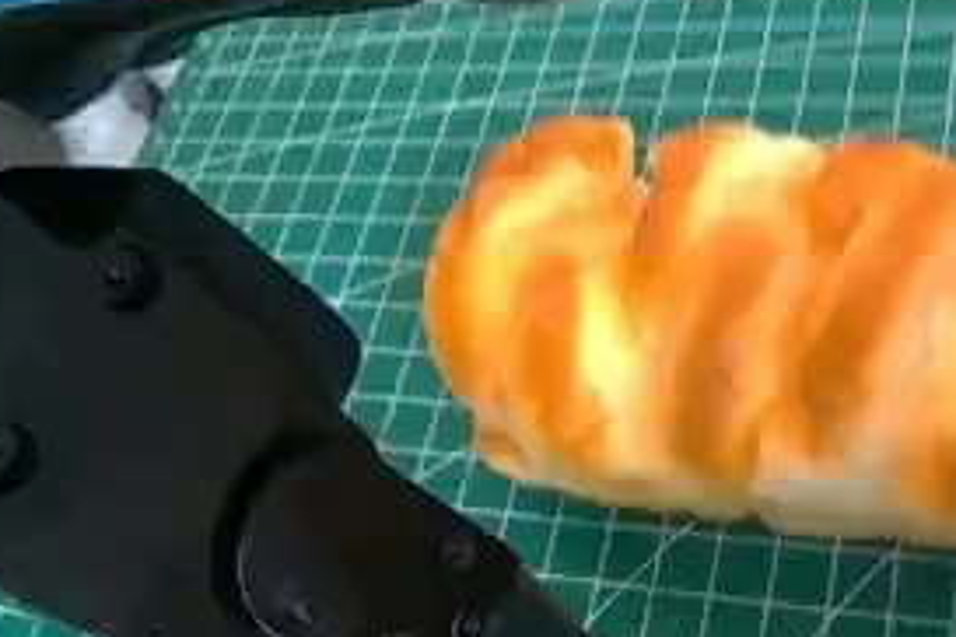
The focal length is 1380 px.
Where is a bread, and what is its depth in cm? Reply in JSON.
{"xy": [866, 334], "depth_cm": 18.9}
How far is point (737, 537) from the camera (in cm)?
22.5
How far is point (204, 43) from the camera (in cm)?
33.5
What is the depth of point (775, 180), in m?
0.212
